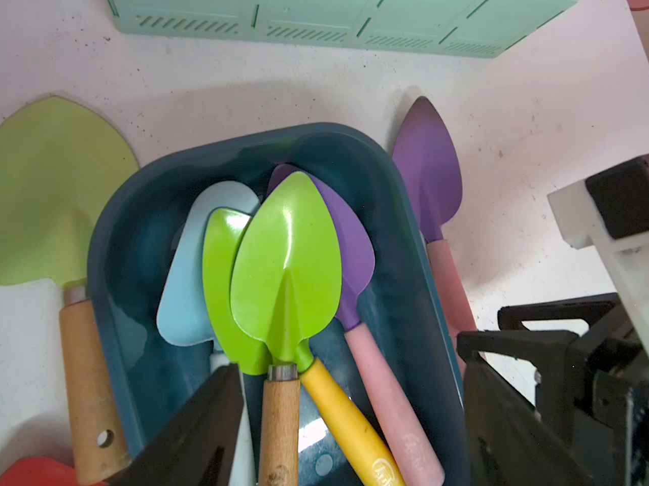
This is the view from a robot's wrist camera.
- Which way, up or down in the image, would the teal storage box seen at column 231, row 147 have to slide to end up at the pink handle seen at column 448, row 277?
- Down
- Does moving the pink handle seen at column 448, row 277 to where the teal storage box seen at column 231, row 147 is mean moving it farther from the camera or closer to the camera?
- Closer
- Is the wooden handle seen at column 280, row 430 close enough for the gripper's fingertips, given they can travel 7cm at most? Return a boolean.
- False
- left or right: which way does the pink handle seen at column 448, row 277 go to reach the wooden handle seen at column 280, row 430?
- Left
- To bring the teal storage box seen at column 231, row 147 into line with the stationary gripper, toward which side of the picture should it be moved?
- Right
